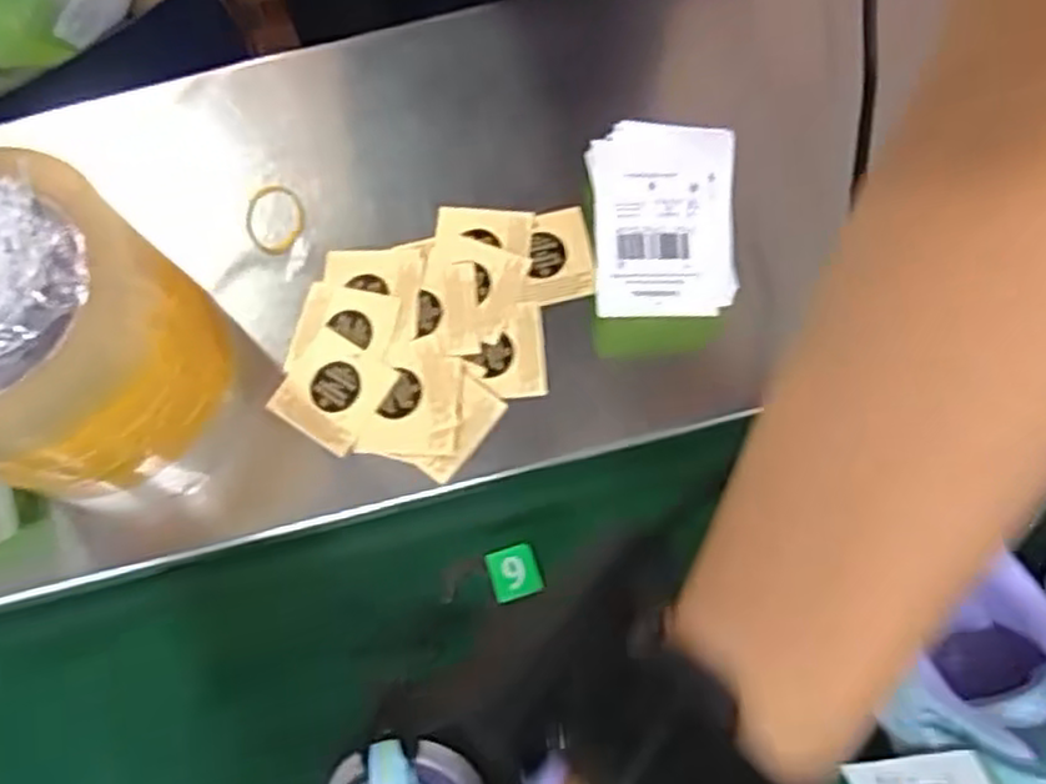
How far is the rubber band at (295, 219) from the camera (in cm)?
40.1
